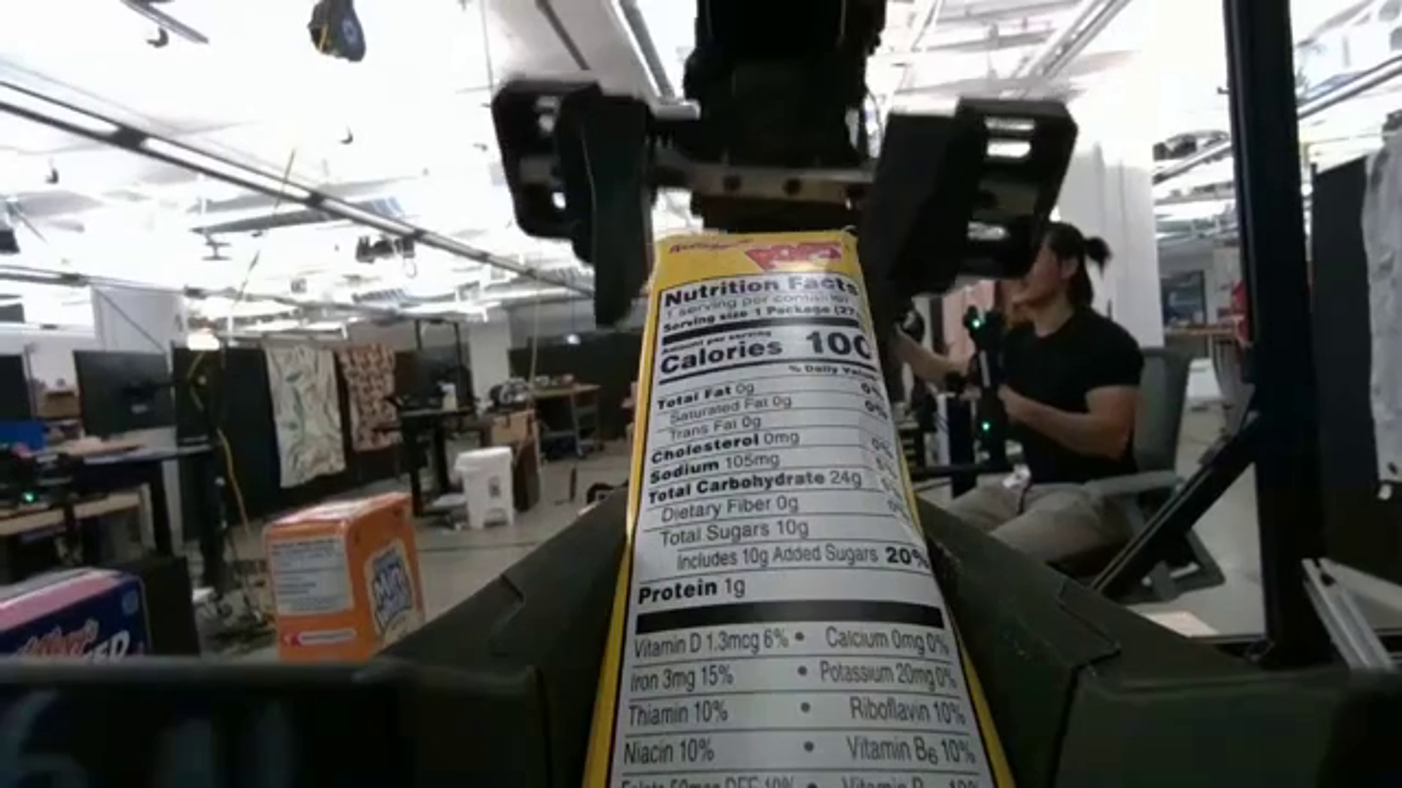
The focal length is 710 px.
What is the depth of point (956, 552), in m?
0.08
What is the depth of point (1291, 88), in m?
0.58
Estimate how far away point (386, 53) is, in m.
3.96
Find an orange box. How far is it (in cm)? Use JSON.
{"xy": [342, 554], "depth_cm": 32.3}
